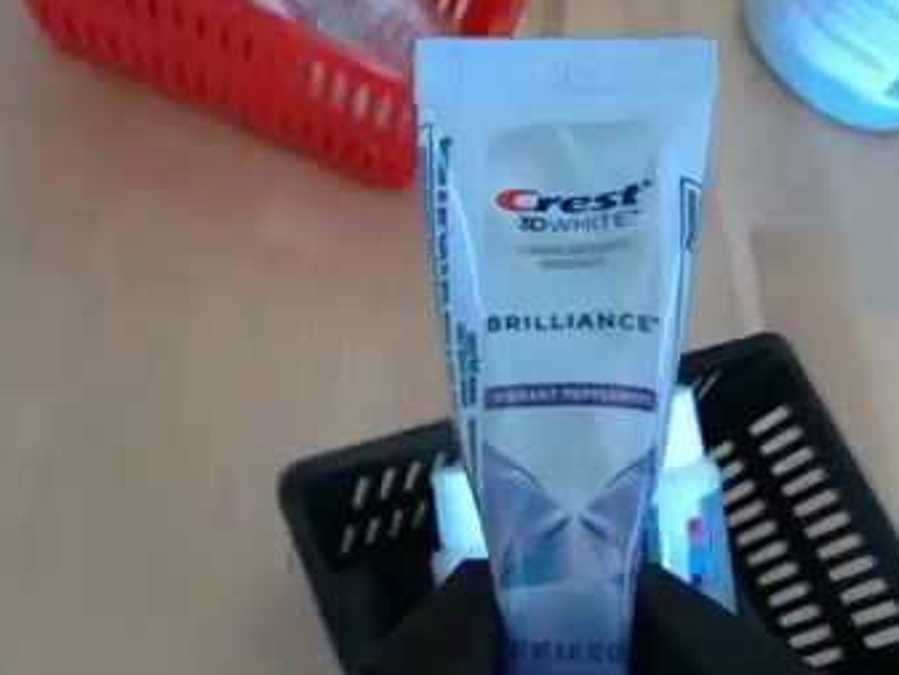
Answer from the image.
How much more must the gripper move forward for its fingers to be level with the black basket near (x=809, y=548) (mm)?

133

Sideways distance, fingertips to the black basket near (x=809, y=548) (mm)?

right 85

how far r the fingers from the white Crest toothpaste tube near (x=569, y=297)
(Unit: mm)

41

